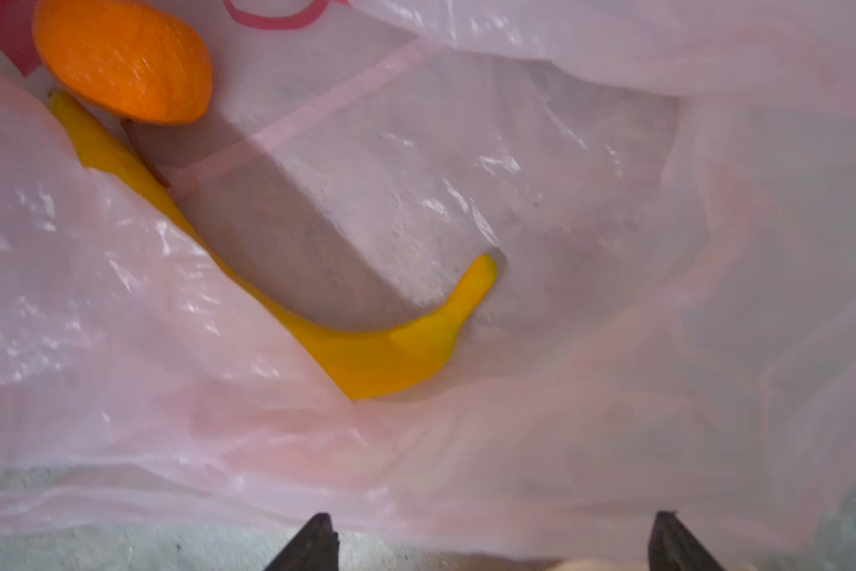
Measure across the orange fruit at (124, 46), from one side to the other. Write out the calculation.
Physical size ≈ 4.1 cm
Opposite edges: (98, 105), (145, 3)
Size in the image = √((145 − 98)² + (105 − 3)²) = 112 px
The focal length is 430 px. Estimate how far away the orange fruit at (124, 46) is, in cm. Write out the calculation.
Distance from the camera = focal length × physical size ÷ size in the image = 430 × 4.1 ÷ 112 = 15.7 cm
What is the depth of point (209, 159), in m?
0.204
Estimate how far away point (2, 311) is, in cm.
13.2
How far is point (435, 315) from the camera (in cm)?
20.5
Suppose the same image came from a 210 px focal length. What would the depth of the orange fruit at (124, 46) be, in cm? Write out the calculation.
Distance from the camera = focal length × physical size ÷ size in the image = 210 × 4.1 ÷ 112 = 7.7 cm
